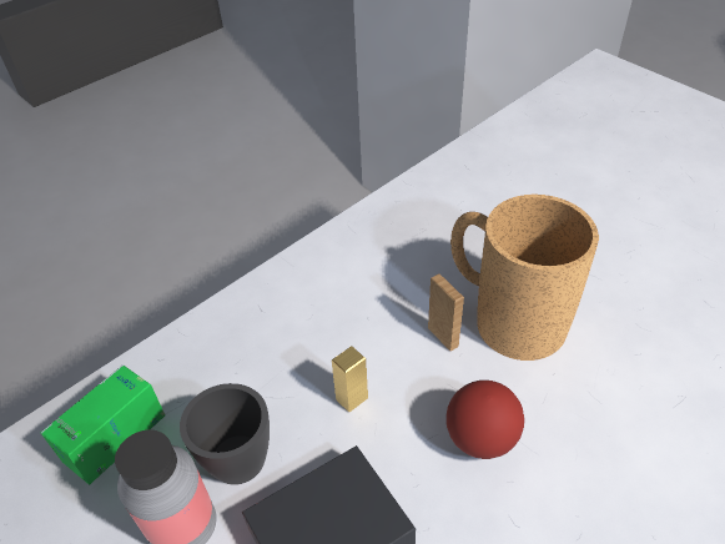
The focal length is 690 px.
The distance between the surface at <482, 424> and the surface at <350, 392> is 3.9 in.
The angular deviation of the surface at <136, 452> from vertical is 90°.
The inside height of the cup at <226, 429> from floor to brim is 1.8 in.
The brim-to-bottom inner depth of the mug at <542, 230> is 3.9 in.
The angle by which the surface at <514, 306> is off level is 89°.
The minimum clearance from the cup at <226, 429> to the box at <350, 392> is 2.1 in.
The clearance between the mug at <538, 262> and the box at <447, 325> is 0.7 in.
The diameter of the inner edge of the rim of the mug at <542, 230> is 2.7 in.
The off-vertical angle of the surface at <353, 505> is 90°.
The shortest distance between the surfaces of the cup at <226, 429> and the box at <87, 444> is 1.6 in.
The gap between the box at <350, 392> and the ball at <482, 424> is 2.4 in.
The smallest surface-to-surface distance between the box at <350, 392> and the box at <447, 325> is 3.0 in.
